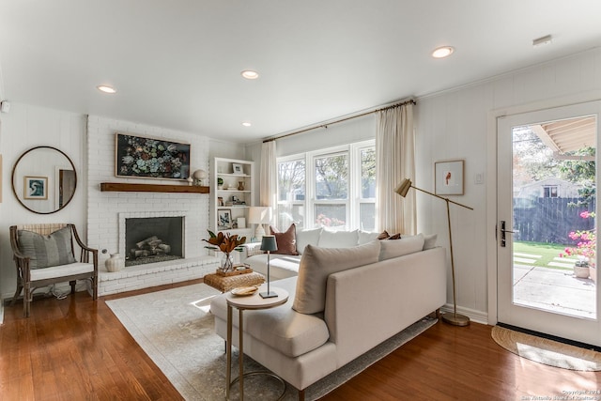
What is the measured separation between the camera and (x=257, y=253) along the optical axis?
4551 millimetres

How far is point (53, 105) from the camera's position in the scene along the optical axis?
3875 millimetres

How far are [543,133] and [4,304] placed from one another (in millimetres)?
6249

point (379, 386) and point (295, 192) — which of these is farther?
point (295, 192)

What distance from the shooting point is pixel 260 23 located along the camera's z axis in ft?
6.80

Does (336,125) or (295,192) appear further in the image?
(295,192)

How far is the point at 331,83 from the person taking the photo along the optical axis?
3117mm

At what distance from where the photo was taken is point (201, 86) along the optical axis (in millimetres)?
3188

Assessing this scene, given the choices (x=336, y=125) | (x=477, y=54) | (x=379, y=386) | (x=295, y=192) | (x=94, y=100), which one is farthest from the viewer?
(x=295, y=192)

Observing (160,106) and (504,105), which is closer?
(504,105)

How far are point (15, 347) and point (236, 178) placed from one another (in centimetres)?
413

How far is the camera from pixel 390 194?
3695 millimetres

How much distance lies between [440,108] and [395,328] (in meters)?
2.45

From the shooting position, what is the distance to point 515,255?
9.46 ft

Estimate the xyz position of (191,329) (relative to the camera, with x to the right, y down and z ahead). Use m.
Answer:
(-1.07, 1.26, 2.90)

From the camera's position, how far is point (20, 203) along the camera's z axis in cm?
383

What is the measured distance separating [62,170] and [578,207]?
19.6ft

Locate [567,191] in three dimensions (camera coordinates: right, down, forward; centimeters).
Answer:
(236, -8, 262)

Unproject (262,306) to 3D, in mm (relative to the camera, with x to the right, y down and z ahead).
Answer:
(-220, 614, 1713)

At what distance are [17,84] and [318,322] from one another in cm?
389

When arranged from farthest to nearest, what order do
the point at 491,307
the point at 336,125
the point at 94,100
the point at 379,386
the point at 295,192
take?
1. the point at 295,192
2. the point at 336,125
3. the point at 94,100
4. the point at 491,307
5. the point at 379,386

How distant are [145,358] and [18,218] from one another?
299 cm

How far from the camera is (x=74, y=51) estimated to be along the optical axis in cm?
242
